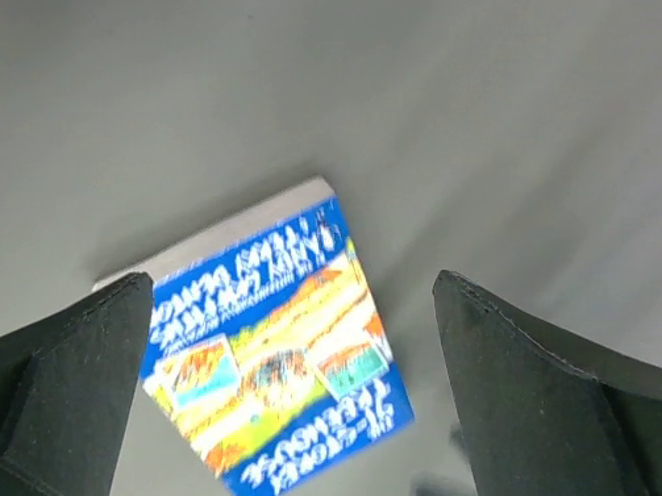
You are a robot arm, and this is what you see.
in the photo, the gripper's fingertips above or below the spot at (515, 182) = Below.
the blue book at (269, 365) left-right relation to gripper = Left.
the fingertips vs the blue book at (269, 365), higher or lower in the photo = Higher.
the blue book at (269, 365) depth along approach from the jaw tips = 1.7 in.
